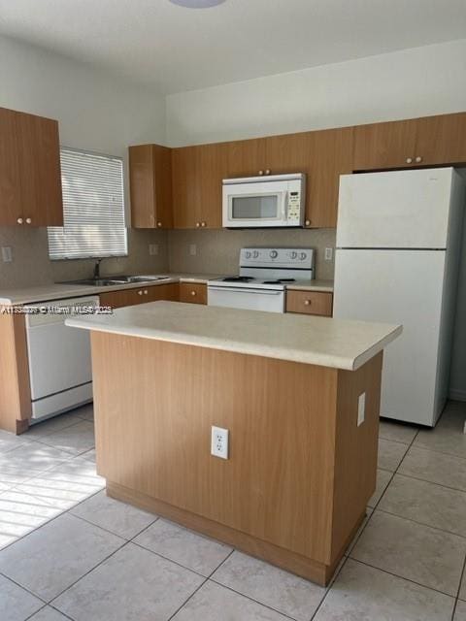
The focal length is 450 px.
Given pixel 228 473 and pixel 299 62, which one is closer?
pixel 228 473

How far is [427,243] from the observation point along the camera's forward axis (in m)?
2.86

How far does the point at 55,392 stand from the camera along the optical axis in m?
3.13

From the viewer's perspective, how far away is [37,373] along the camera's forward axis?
299cm

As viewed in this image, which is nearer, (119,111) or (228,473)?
(228,473)

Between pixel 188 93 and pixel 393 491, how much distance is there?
406cm

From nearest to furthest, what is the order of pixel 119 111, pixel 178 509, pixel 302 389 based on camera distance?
pixel 302 389, pixel 178 509, pixel 119 111

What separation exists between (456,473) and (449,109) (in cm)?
263

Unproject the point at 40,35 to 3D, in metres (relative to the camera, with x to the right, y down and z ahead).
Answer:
(-1.38, -1.97, 3.20)

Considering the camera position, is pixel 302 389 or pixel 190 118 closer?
pixel 302 389

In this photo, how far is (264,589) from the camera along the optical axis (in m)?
1.65

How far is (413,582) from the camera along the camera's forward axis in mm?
1702

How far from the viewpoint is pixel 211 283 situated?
3918 millimetres

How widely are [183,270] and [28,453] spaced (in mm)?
2641

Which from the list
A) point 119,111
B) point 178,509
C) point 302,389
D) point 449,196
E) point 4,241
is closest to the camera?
point 302,389

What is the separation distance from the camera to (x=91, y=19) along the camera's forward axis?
117 inches

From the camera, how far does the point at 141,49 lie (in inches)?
135

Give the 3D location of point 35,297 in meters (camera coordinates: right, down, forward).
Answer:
(-1.28, -0.09, 2.91)

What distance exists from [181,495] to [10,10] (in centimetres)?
307

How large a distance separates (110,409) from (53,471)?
71 centimetres

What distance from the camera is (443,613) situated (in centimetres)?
155

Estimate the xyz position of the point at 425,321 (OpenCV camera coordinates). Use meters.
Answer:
(1.27, 0.07, 2.94)

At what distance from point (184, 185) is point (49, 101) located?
1.33 metres
